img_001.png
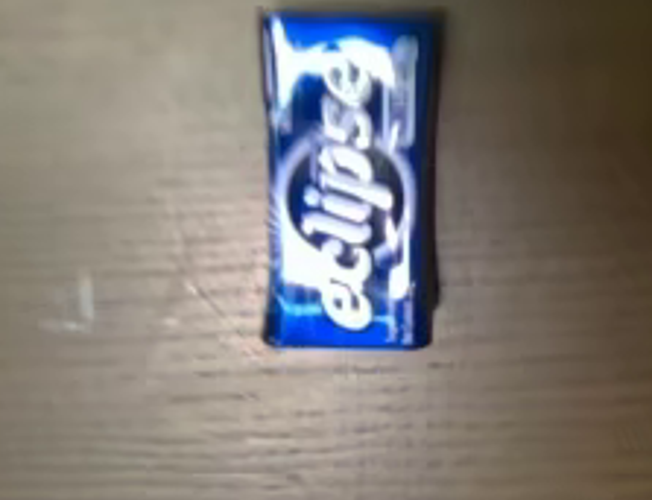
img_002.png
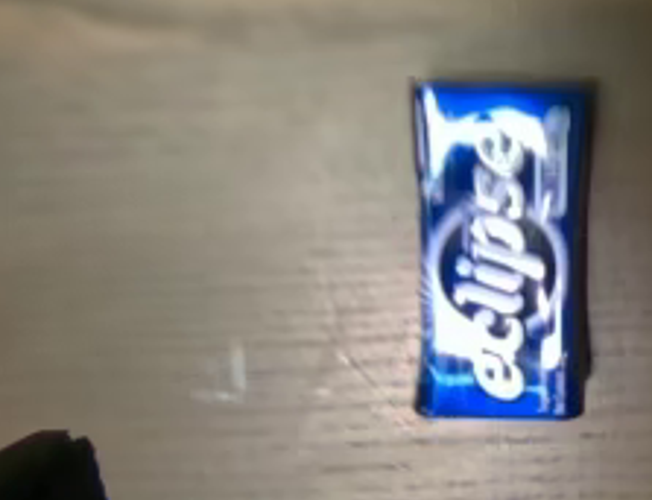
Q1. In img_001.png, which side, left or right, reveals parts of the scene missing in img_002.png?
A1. right

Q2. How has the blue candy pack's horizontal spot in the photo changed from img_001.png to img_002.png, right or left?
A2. right

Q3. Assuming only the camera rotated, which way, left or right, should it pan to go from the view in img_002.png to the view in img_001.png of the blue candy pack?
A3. right

